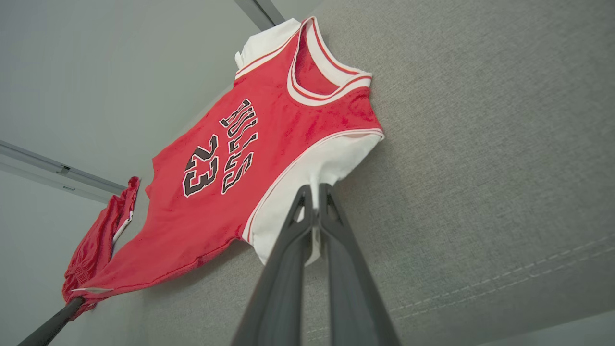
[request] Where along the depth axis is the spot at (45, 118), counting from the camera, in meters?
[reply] 0.782
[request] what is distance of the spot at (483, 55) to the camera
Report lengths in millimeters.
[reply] 181
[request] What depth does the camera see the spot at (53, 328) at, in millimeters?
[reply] 245
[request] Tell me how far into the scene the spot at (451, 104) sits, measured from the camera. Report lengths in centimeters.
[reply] 18.2
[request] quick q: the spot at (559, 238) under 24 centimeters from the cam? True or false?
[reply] True.
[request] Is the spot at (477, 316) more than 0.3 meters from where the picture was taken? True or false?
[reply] False.
